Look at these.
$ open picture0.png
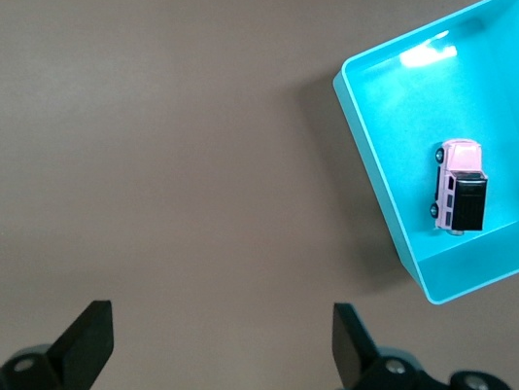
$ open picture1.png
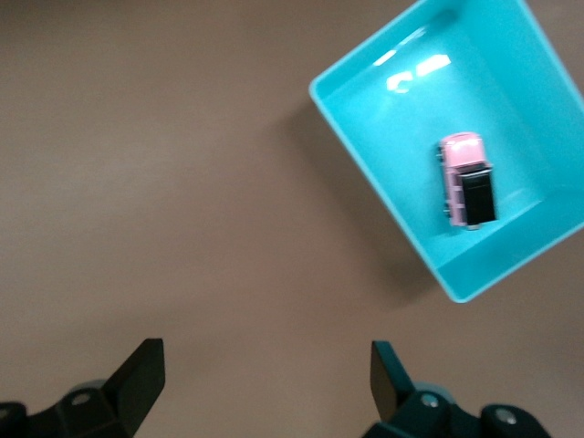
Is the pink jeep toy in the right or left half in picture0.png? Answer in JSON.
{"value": "right"}
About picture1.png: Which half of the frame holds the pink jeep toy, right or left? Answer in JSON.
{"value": "right"}
